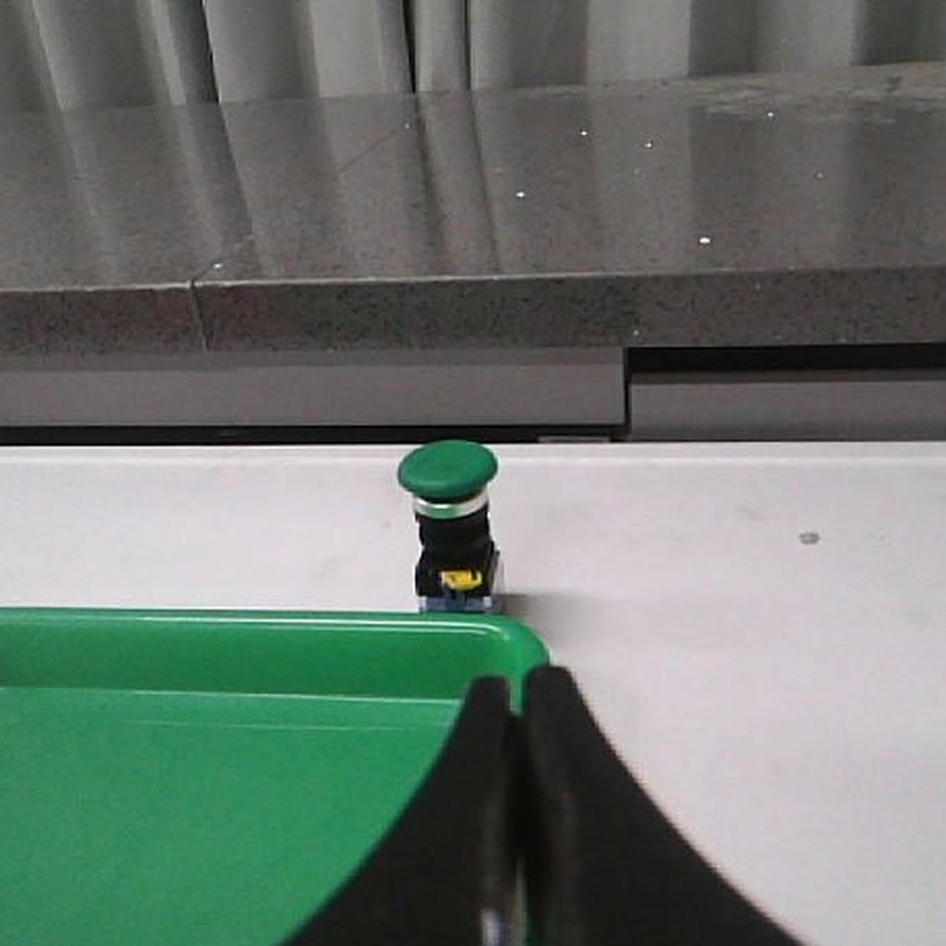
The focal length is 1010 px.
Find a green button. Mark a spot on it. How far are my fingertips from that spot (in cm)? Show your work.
Where the fingertips would meet: at (535, 750), depth ≈ 11.7 cm
Green button: at (445, 469), depth ≈ 38.4 cm
Ahead = object depth − fingertip depth = 38.4 − 11.7 = 26.7 cm
Right of the fingertips ≈ -2.7 cm
Down from the fingertips ≈ -3.3 cm
Total distance = √(ahead² + right² + down²) = √(26.7² + (-2.7)² + (-3.3)²) = 27.0 cm
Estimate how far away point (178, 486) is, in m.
0.548
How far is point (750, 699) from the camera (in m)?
0.374
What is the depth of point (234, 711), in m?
0.388
